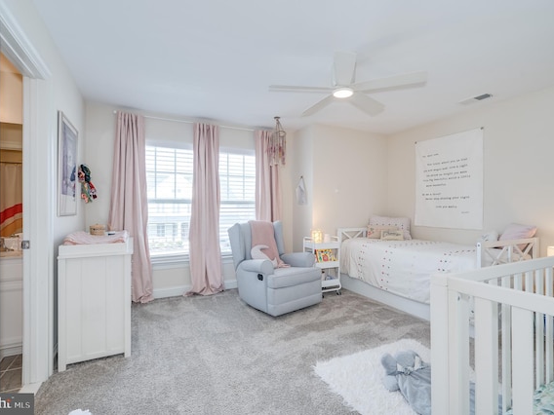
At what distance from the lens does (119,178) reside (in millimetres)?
3408

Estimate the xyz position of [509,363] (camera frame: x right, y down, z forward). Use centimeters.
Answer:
(92, 62, 113)

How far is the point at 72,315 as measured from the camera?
2.04 m

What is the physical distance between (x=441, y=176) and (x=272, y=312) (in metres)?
2.88

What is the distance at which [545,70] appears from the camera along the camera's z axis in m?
2.49

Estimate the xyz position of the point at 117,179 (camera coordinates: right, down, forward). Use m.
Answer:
(-1.88, -0.33, 3.39)

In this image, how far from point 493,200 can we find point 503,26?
2.09 metres

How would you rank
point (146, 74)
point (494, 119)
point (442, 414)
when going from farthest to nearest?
point (494, 119), point (146, 74), point (442, 414)

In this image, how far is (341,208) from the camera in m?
4.33

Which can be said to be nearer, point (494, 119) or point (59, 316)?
point (59, 316)

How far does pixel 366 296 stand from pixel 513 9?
121 inches

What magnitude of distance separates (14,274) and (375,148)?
15.1ft

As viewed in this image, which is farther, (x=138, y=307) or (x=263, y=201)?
(x=263, y=201)

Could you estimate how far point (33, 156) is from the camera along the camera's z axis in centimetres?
189

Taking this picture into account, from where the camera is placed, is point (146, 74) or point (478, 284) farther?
point (146, 74)

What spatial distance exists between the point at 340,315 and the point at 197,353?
151 centimetres

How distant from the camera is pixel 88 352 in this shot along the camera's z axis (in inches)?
82.5

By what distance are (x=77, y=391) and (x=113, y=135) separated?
2.70m

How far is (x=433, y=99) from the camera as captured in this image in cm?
316

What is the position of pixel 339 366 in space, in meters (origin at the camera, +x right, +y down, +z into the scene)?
(0.45, 1.15, 2.06)

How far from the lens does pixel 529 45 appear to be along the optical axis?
210cm

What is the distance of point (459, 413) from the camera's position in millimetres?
1082

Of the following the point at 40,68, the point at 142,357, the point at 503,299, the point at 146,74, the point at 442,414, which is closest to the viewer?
the point at 503,299
